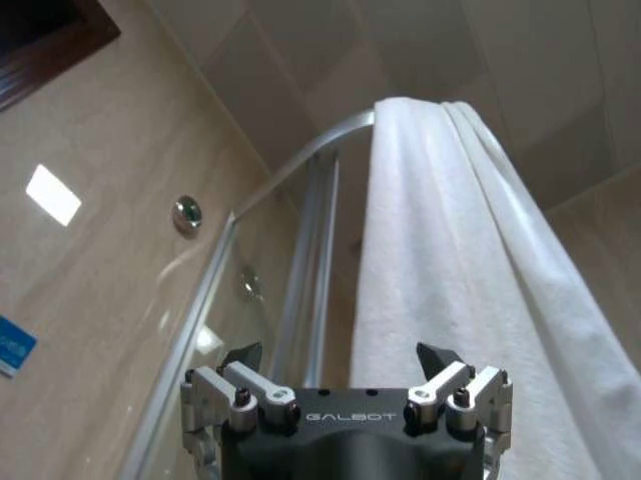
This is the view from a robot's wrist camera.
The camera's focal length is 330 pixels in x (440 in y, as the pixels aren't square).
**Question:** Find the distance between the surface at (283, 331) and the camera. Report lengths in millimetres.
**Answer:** ~582 mm

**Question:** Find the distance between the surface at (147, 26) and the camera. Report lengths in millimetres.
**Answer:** ~1112 mm

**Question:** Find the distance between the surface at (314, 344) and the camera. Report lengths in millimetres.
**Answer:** ~550 mm

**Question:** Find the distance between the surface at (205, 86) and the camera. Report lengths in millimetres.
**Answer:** ~1261 mm

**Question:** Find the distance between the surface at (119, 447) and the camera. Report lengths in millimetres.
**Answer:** ~666 mm

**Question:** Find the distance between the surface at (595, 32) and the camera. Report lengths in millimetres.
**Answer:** ~1062 mm

